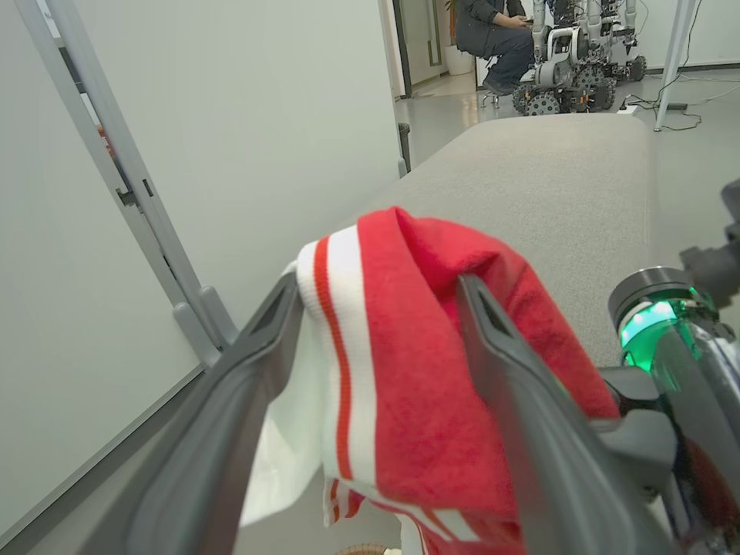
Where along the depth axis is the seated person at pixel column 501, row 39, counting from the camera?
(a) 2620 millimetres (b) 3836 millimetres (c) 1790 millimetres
a
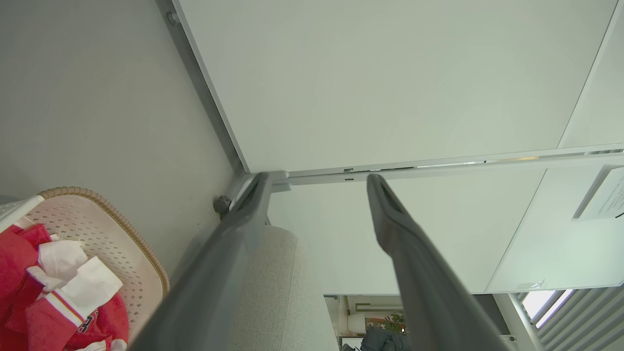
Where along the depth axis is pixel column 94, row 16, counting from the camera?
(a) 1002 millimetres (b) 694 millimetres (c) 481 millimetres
c
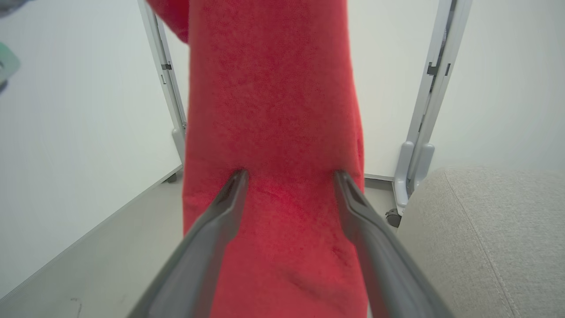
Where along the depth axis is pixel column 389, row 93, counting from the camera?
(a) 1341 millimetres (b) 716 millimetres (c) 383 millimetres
b
